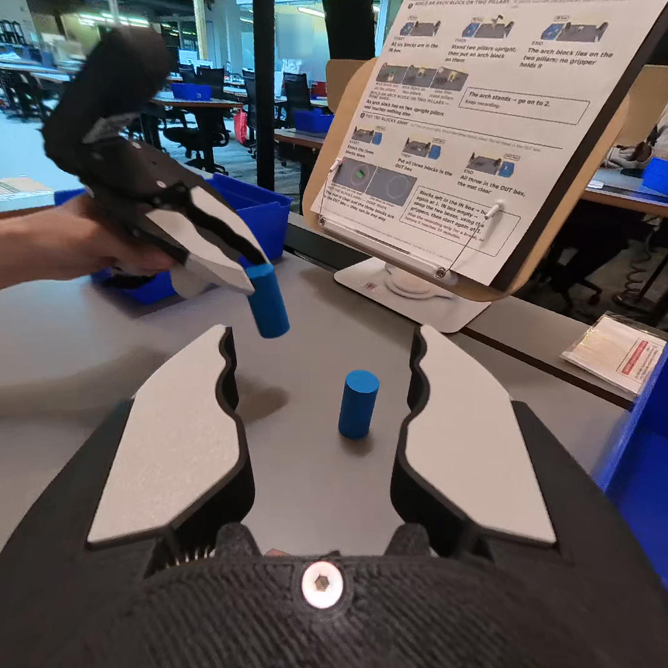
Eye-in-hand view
1. How far from the camera would you say the instruction board @ (x=511, y=115) is, in centimeters?
37.6 cm
2. Please tell me the depth of the point at (x=592, y=363) as seen from the camera. Report lengths in centimeters.
45.4 cm
3. Range to the point at (x=100, y=390), in centimeters?
33.1 cm
4. Does the point at (x=559, y=195) or the point at (x=586, y=354) sit farther from the camera?
the point at (x=586, y=354)
5. How far is the point at (x=33, y=12) from where the picture was taken, in centimeters?
493.1 cm
6. Could you check if the point at (x=344, y=410) is closer to the camera than 50 cm? (Y/N)
Y
7. Checking: how far is the point at (x=12, y=137) from my camera right now, in centimeters?
119.2 cm
